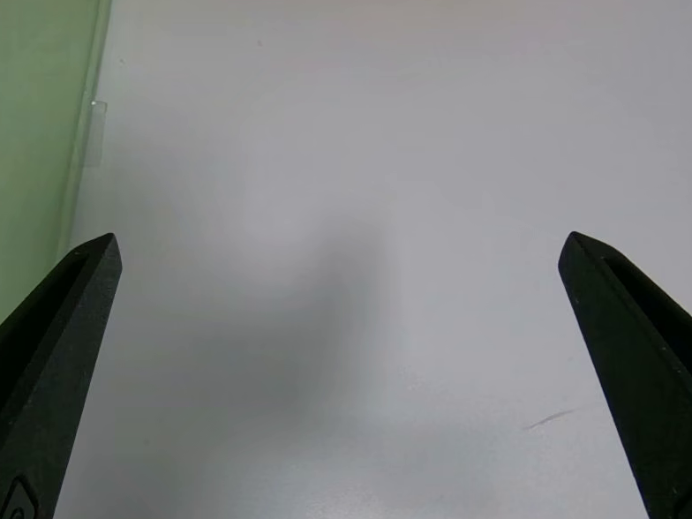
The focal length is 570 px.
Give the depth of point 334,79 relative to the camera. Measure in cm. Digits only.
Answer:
26.6
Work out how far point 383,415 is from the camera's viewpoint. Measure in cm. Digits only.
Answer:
22.8
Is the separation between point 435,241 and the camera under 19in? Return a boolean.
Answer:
true
